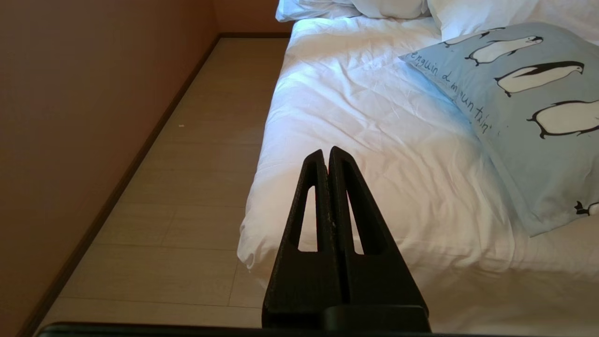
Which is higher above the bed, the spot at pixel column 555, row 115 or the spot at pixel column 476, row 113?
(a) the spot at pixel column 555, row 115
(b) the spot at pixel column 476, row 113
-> a
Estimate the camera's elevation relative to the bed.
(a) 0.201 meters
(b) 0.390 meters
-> b
